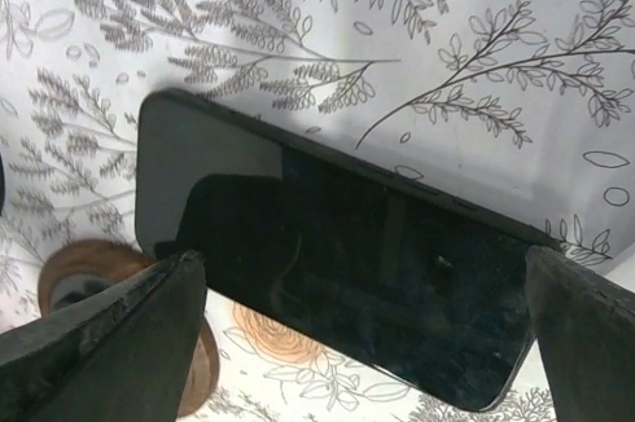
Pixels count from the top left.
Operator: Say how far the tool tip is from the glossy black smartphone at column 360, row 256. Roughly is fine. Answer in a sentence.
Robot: Right now, the glossy black smartphone at column 360, row 256 is 3 cm from the gripper tips.
